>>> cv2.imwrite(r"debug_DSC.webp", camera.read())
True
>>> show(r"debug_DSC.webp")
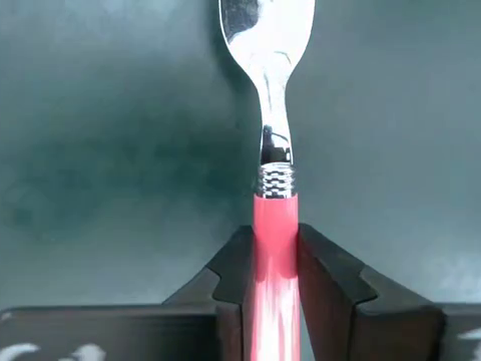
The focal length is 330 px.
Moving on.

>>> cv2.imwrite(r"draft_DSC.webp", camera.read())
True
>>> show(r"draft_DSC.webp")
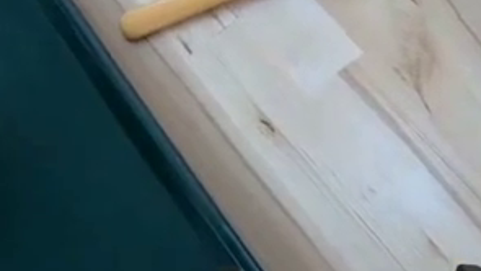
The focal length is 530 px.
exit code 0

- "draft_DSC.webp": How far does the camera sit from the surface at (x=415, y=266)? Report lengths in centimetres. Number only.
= 27.6
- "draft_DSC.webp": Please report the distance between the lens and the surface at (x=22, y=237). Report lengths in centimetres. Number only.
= 33.3
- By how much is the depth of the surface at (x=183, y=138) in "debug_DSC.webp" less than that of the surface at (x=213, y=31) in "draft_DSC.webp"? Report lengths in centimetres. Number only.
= 24.2
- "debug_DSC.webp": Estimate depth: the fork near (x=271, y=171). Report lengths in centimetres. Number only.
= 9.4
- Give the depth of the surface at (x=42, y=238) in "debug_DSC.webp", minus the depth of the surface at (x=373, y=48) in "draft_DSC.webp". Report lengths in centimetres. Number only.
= -21.6
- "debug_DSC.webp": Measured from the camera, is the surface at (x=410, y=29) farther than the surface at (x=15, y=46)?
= Yes.
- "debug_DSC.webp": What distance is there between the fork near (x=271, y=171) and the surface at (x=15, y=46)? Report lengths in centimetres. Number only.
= 8.1
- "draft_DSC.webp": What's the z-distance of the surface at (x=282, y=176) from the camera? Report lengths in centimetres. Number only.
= 31.0
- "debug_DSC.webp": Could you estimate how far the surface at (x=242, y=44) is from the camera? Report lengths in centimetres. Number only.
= 9.3
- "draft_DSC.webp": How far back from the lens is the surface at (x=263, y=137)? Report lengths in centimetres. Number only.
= 32.1
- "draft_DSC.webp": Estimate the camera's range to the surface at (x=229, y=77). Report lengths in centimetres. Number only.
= 33.9
